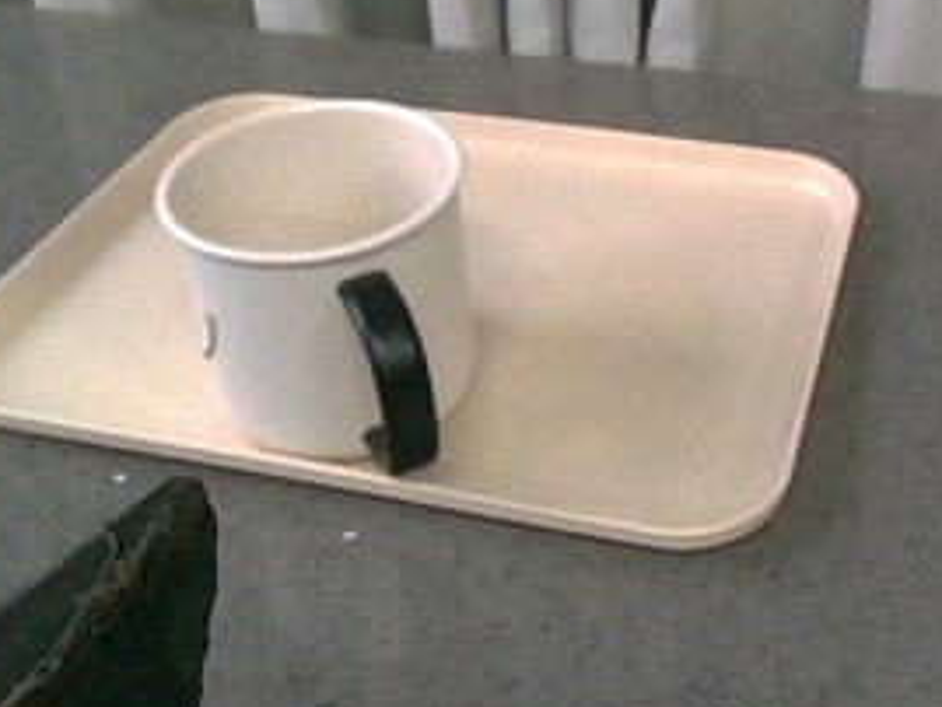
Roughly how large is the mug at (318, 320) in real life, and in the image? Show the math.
Real span ~ 11.9 cm
Edge pixels: (302, 102), (328, 455)
Apparent span = sqrt((328 - 302)**2 + (455 - 102)**2) = 354 px
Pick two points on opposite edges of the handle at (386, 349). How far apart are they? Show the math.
Real span ~ 6.0 cm
Edge pixels: (373, 275), (409, 471)
Apparent span = sqrt((409 - 373)**2 + (471 - 275)**2) = 199 px
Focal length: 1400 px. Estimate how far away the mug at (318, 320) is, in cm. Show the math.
Distance = focal length * real span / apparent span = 1400 * 11.9 / 354 = 47.1 cm
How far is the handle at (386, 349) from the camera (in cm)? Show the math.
Distance = focal length * real span / apparent span = 1400 * 6.0 / 199 = 42.2 cm
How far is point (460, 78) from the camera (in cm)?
68.5
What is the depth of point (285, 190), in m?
0.48
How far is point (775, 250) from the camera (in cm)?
55.3
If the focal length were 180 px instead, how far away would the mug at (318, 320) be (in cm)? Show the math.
Distance = focal length * real span / apparent span = 180 * 11.9 / 354 = 6.1 cm
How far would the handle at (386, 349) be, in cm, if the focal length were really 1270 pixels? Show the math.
Distance = focal length * real span / apparent span = 1270 * 6.0 / 199 = 38.3 cm
